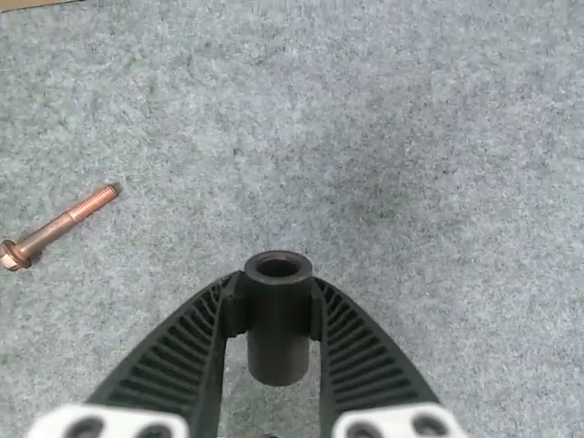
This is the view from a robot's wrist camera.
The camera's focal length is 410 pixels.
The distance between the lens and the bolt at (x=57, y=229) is 0.251 m.
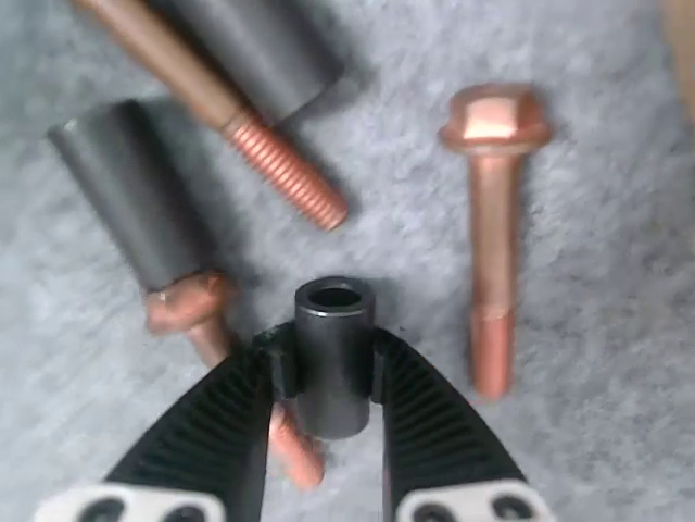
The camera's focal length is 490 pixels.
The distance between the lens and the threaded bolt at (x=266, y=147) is 0.093 m.
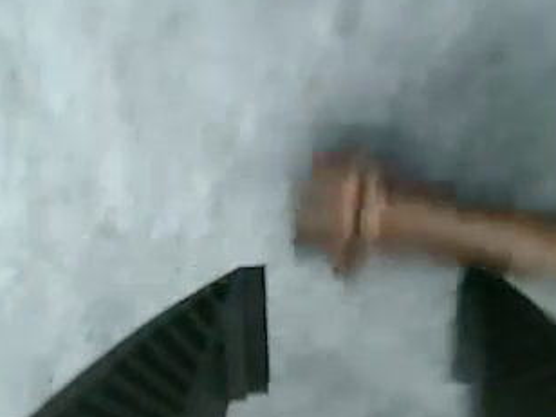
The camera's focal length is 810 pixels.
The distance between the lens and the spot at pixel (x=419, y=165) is 0.120 m.
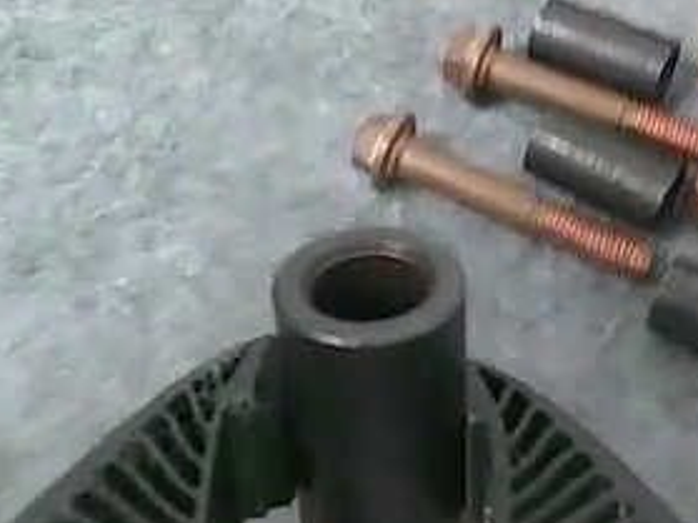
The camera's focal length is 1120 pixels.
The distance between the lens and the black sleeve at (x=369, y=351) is 0.114 m.
